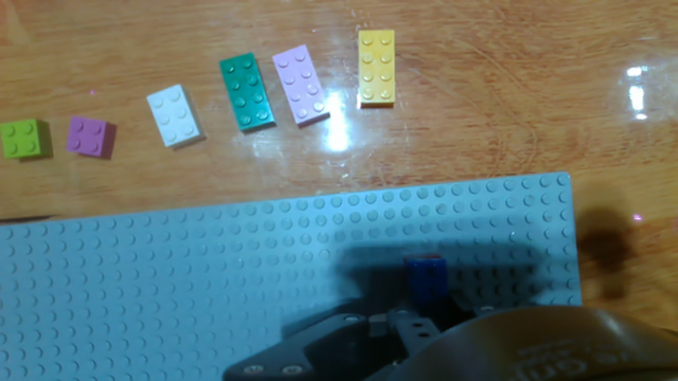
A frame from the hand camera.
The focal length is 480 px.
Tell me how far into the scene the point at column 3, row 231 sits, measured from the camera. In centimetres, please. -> 22.1 centimeters
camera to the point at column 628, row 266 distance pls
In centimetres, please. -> 22.5 centimeters
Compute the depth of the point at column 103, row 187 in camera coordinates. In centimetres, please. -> 22.5 centimeters
